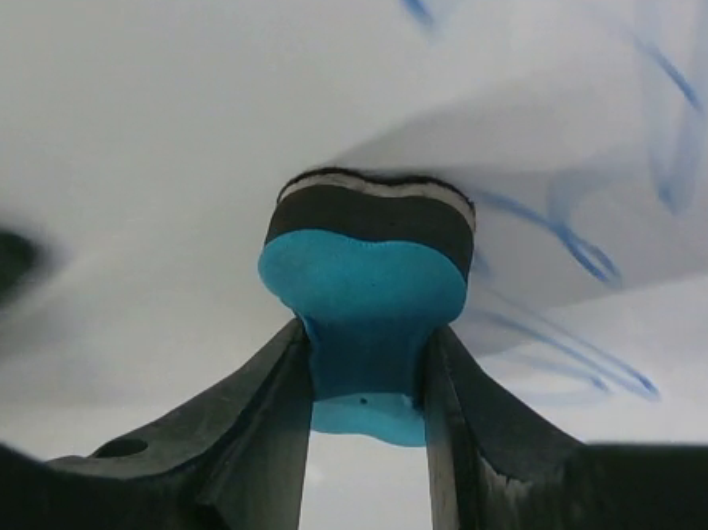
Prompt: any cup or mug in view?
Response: No, there's no cup or mug in view.

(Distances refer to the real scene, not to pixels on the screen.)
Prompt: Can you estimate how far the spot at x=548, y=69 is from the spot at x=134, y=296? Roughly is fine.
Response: It comes to 10 centimetres.

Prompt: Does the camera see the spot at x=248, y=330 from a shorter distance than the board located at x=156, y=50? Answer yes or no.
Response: no

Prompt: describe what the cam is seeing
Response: A dark two-fingered gripper holds a blue and black eraser against a white surface with blue marker strokes on it.

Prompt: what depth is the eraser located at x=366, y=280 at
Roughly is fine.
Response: About 11 centimetres from the camera.

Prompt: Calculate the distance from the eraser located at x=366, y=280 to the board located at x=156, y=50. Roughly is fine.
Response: Somewhere around 5 centimetres.

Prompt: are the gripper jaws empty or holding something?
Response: They're holding something, closed around its blue handle.

